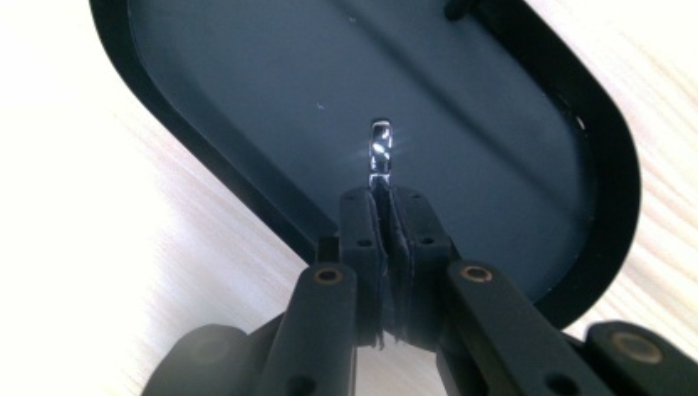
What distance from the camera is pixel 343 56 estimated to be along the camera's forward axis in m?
0.191

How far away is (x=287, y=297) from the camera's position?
0.207m

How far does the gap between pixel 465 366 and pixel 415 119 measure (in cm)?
14.6

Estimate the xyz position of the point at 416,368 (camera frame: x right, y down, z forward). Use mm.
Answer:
(39, 99, 211)

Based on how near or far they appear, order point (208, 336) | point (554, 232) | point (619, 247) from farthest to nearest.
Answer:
point (554, 232) > point (619, 247) > point (208, 336)

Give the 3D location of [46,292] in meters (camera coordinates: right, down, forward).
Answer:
(-0.173, 0.054, 0.206)

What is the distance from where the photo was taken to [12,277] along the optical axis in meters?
0.205

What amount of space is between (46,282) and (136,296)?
0.171 feet

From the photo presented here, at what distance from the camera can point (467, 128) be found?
0.195 metres

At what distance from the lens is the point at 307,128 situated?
19.6cm

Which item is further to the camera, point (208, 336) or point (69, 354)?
point (69, 354)

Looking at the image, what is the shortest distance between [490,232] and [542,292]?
0.150ft

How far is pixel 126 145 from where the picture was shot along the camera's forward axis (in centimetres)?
19.8

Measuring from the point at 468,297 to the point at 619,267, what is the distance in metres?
0.155

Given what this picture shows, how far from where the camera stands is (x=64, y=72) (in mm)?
194

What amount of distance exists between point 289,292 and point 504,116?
0.152 metres

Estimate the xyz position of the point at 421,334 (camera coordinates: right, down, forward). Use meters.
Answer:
(0.016, 0.031, 0.082)

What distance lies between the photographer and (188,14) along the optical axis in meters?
0.190

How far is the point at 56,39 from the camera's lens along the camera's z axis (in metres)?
0.193

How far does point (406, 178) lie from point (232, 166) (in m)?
0.095

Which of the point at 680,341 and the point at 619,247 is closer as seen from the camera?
the point at 619,247

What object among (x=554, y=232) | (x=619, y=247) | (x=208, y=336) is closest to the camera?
(x=208, y=336)

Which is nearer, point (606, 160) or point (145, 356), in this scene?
point (606, 160)
